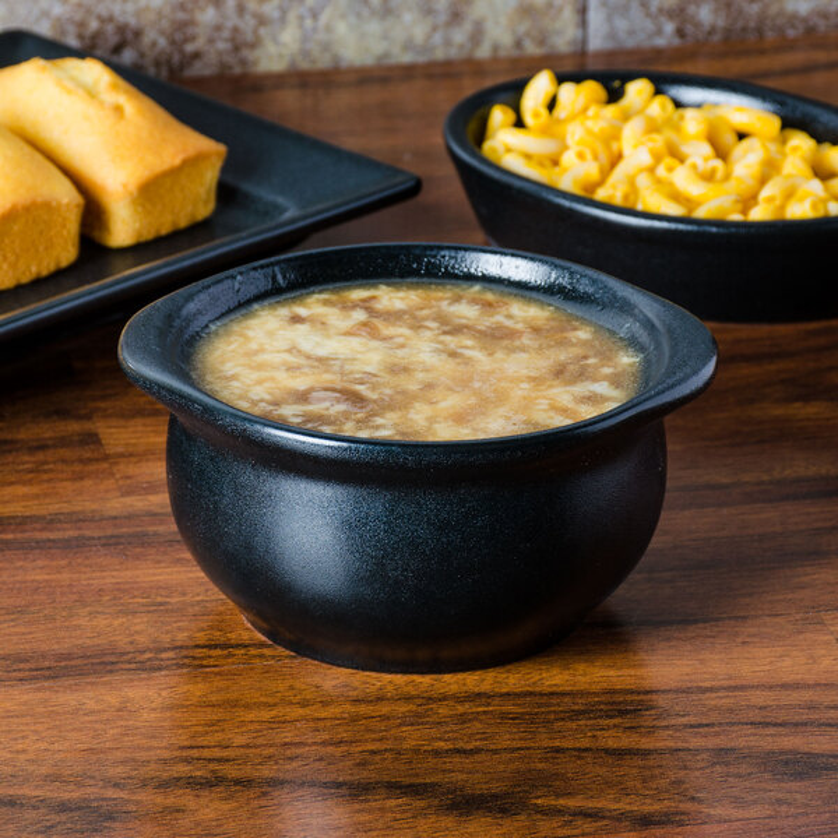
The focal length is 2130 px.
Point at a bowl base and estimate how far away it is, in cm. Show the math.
Location: (407, 665)
Edge pixels: (242, 618), (571, 631)
Size in the image = sqrt((571 - 242)**2 + (631 - 618)**2) = 329 px
Real size ~ 7.6 cm
Distance from the camera = focal length * real size / size in the image = 2130 * 7.6 / 329 = 49.2 cm
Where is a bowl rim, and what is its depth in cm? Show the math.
Location: (197, 405)
Edge pixels: (122, 359), (717, 359)
Size in the image = 717 - 122 = 595 px
Real size ~ 13.0 cm
Distance from the camera = focal length * real size / size in the image = 2130 * 13.0 / 595 = 46.5 cm
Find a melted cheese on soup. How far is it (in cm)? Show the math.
Location: (416, 363)
Edge pixels: (194, 359), (638, 368)
Size in the image = sqrt((638 - 194)**2 + (368 - 359)**2) = 444 px
Real size ~ 10.5 cm
Distance from the camera = focal length * real size / size in the image = 2130 * 10.5 / 444 = 50.4 cm
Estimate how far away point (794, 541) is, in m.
0.549
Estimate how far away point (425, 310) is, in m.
0.531
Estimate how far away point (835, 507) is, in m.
0.565
